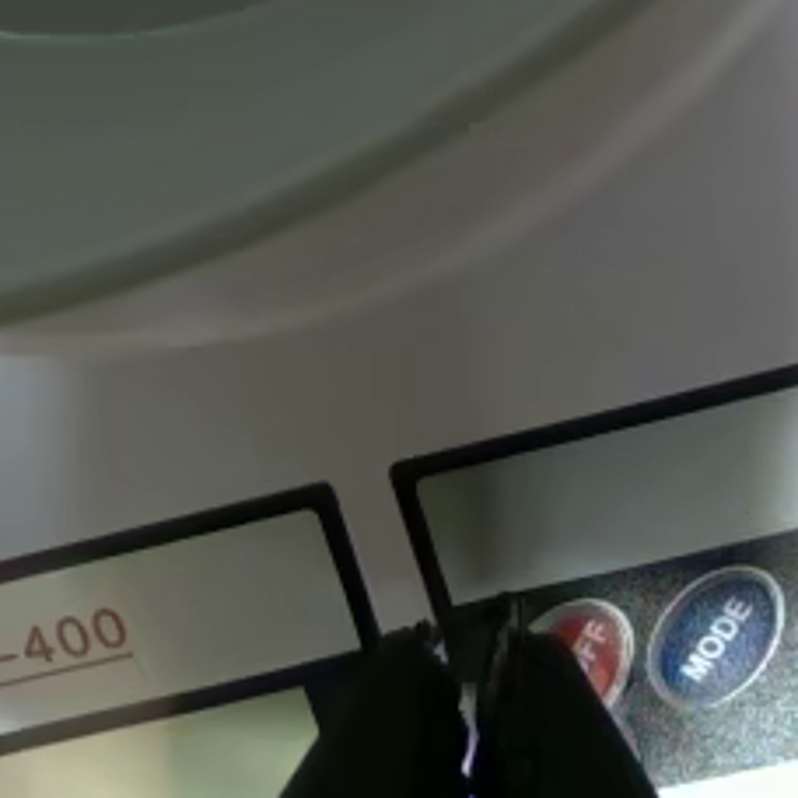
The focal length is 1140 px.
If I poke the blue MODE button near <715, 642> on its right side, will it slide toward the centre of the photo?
yes

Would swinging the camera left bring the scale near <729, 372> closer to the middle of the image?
no

